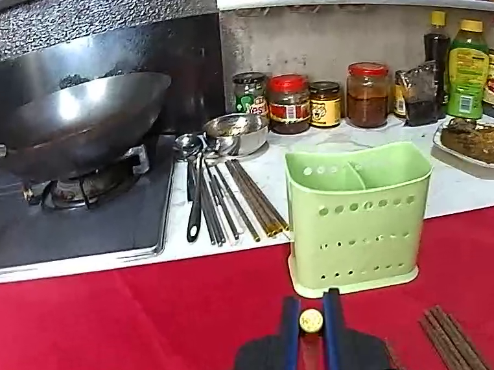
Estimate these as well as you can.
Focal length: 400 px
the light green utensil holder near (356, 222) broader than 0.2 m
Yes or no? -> no
